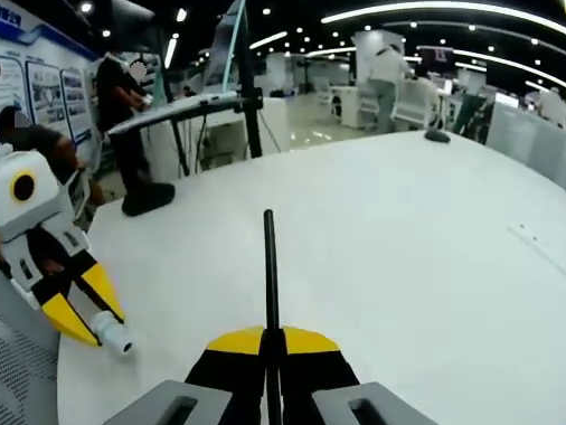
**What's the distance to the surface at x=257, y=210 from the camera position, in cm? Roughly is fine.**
32 centimetres

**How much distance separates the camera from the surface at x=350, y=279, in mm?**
207 millimetres

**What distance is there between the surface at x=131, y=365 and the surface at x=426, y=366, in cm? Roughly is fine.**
23 centimetres

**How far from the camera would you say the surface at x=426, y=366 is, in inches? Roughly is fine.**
5 inches

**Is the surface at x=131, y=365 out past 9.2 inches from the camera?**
no

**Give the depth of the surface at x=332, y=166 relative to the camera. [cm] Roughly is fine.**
44 centimetres

